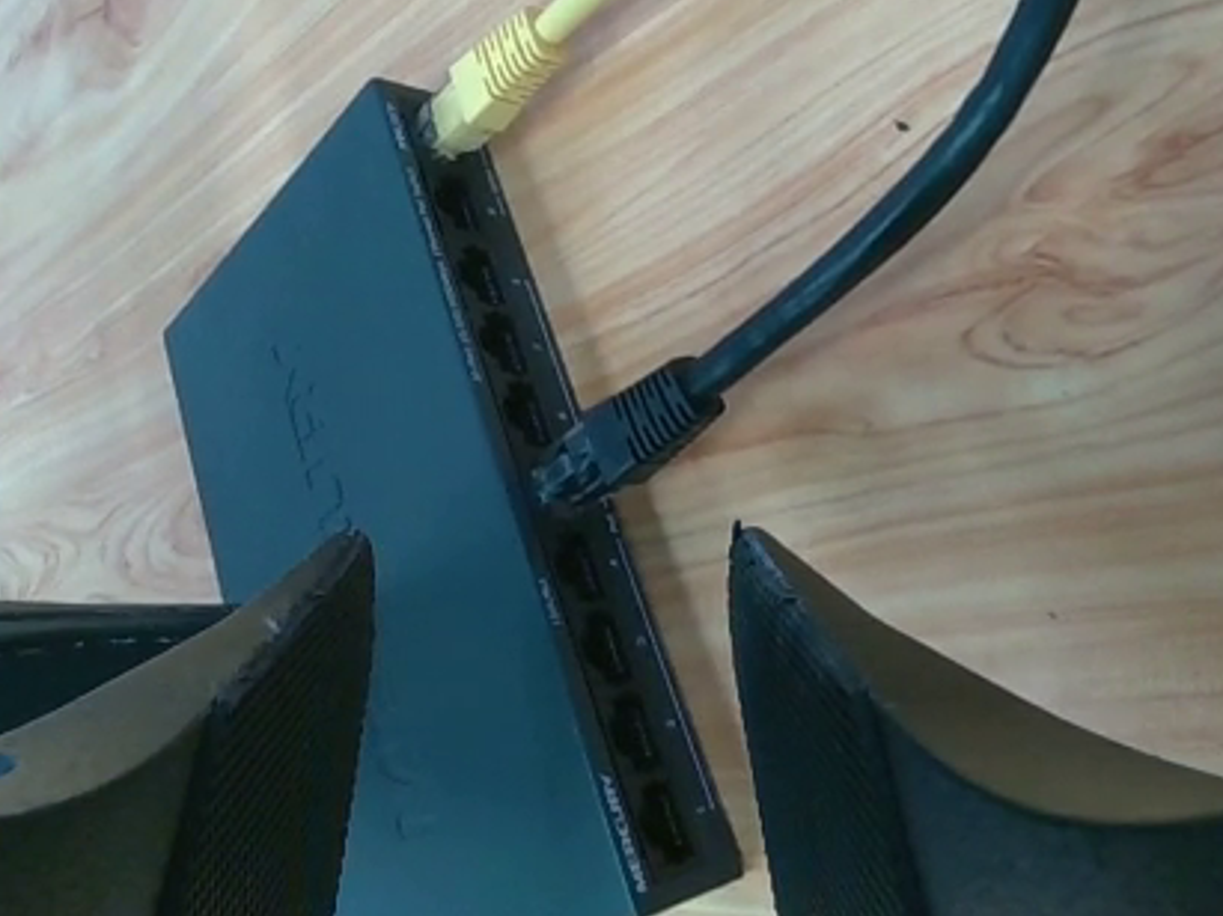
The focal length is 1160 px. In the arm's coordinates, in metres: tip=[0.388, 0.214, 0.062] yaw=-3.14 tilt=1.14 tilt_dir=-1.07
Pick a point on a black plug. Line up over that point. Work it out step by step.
Black plug: pixel (629, 435)
Spot straight below the gripper: (783, 558)
Gap right in the picture ~ -0.016 m
Gap up in the picture ~ 0.019 m
Picture right, in the arm's axes = (cos(yaw), sin(yaw)) = (cos(-3.14), sin(-3.14)) = (-1.000, -0.002)
Picture up, in the arm's axes = (-sin(yaw), cos(yaw)) = (0.002, -1.000)
Move = gap right * picture right + gap up * picture up = -0.016 * (-1.000, -0.002) + 0.019 * (0.002, -1.000) = (0.016, -0.019) m
Goal = tip + move = (0.388, 0.214) + (0.016, -0.019) = (0.404, 0.195) m
Length of the move = sqrt(0.016**2 + (-0.019)**2) = 0.025 m
Lined up to begin with (within 0.02 m)? 0.025 >= 0.02, so no
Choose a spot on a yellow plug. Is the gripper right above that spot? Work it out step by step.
Yellow plug: pixel (510, 63)
Spot straight below the gripper: (783, 558)
Gap right in the picture ~ -0.042 m
Gap up in the picture ~ 0.086 m
Picture right, in the arm's axes = (cos(yaw), sin(yaw)) = (cos(-3.14), sin(-3.14)) = (-1.000, -0.002)
Picture up, in the arm's axes = (-sin(yaw), cos(yaw)) = (0.002, -1.000)
Move = gap right * picture right + gap up * picture up = -0.042 * (-1.000, -0.002) + 0.086 * (0.002, -1.000) = (0.042, -0.086) m
Goal = tip + move = (0.388, 0.214) + (0.042, -0.086) = (0.430, 0.128) m
Length of the move = sqrt(0.042**2 + (-0.086)**2) = 0.096 m
Lined up (within 0.02 m)? 0.096 >= 0.02, so no
